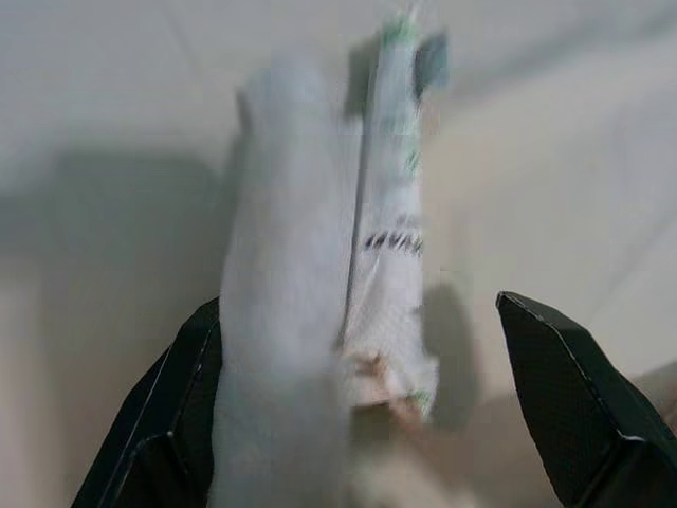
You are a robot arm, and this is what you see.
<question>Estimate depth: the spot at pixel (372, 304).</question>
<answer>8.9 cm</answer>
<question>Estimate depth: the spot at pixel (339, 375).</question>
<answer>7.9 cm</answer>
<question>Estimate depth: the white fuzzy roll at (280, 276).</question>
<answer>7.7 cm</answer>
